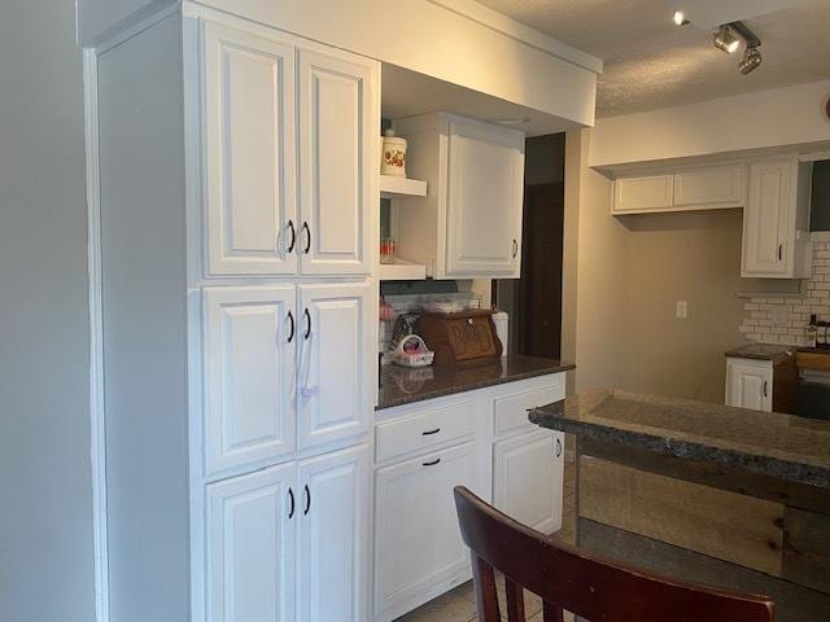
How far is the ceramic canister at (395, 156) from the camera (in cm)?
268.9
